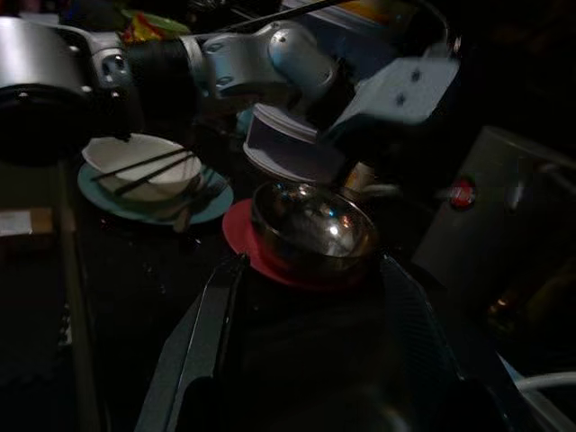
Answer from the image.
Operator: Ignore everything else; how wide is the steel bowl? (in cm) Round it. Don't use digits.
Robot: Sixteen centimetres.
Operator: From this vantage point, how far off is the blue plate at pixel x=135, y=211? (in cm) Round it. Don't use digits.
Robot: Forty-nine centimetres.
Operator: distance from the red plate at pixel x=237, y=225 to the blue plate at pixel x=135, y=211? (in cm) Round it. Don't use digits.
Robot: Fourteen centimetres.
